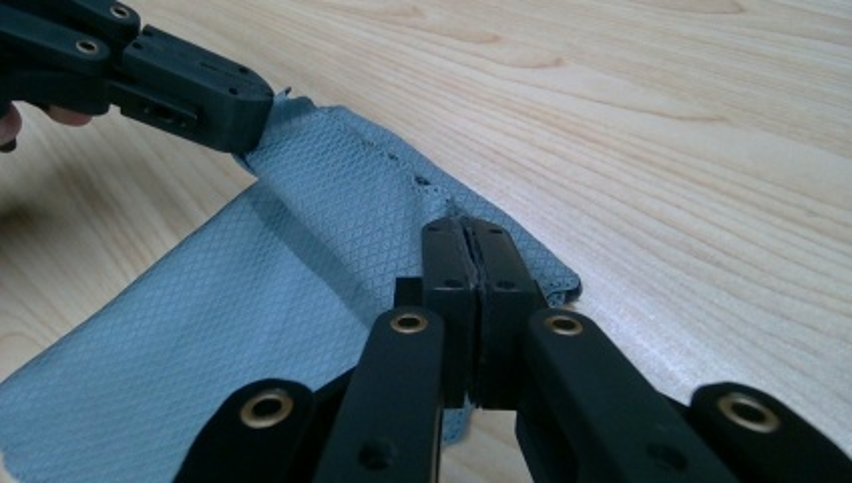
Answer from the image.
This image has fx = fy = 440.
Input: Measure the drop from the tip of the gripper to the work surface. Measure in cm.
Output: 2.7cm
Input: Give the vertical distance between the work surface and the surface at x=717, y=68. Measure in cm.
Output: 0.0cm
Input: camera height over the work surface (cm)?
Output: 12.6cm
